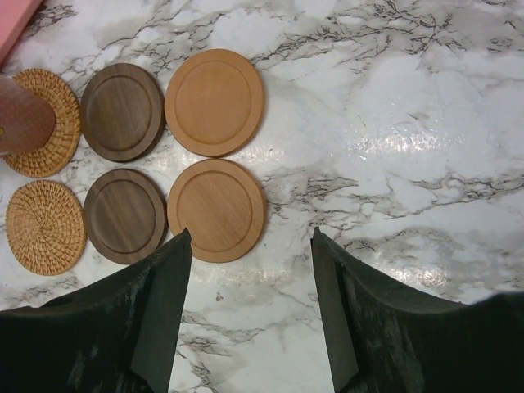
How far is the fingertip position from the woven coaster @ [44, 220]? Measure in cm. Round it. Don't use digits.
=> Twenty-seven centimetres
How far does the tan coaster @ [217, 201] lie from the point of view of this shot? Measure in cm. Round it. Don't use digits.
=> Twenty-seven centimetres
